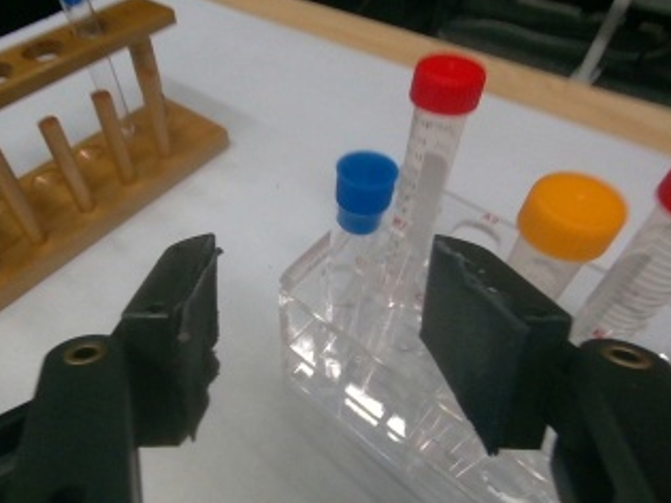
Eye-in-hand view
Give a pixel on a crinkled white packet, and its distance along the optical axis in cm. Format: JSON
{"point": null, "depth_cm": null}
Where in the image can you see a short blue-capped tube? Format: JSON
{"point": [363, 205]}
